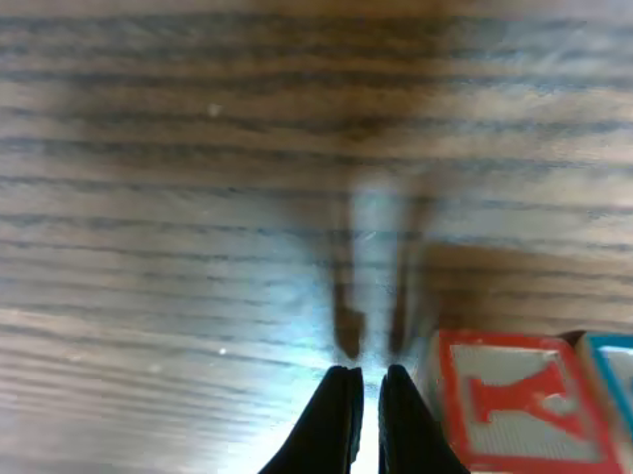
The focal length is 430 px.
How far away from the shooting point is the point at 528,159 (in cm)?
6.4

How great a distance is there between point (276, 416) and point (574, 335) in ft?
0.256

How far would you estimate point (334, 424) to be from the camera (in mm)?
67

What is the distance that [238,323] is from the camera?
95 mm

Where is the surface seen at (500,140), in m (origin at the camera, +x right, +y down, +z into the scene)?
(0.028, -0.015, 0.063)

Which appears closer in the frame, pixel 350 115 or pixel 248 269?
pixel 350 115

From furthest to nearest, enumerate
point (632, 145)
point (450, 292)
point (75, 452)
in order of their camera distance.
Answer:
point (75, 452), point (450, 292), point (632, 145)

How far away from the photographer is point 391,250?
78mm

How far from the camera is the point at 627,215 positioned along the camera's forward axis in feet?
0.223

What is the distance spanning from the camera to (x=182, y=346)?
0.102 metres

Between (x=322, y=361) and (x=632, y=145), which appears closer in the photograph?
(x=632, y=145)

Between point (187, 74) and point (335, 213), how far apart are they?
0.102 ft

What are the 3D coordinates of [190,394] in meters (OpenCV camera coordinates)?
(-0.032, 0.041, 0.114)

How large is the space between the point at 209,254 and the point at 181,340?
0.029 metres

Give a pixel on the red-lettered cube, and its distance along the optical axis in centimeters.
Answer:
[511,404], 7.4 centimeters

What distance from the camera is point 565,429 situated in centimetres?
7.0

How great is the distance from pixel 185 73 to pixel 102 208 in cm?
3.1

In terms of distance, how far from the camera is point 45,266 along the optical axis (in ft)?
0.295
